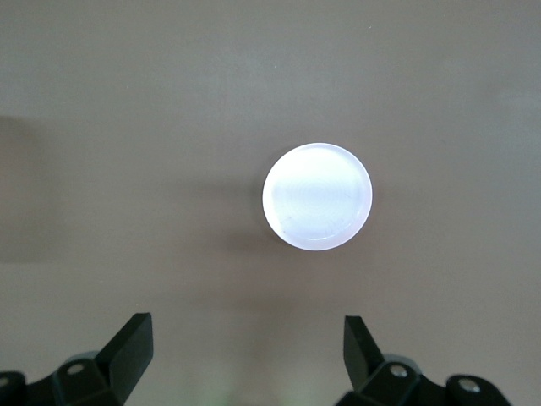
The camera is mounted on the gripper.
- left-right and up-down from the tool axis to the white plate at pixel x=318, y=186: 9.3 cm right / 4.4 cm up.
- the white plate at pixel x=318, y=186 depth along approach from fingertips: 40.6 cm.
